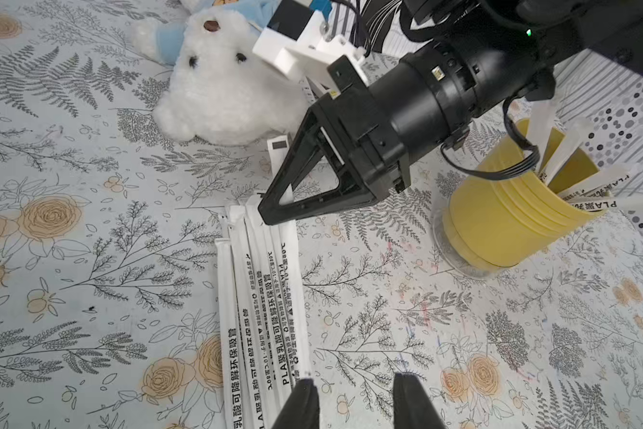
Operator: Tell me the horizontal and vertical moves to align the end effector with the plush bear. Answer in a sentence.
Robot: You point straight at the plush bear after moving 118 mm to the left and 31 mm up.
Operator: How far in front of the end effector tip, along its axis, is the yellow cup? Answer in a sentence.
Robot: The fingertips would come level with the yellow cup after a forward move of 211 mm.
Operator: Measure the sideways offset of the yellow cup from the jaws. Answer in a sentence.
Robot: The side offset from the fingertips to the yellow cup works out to 143 mm to the right.
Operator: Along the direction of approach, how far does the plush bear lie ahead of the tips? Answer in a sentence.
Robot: Depth-wise, along the approach, the plush bear lies in front of the fingers by 260 mm.
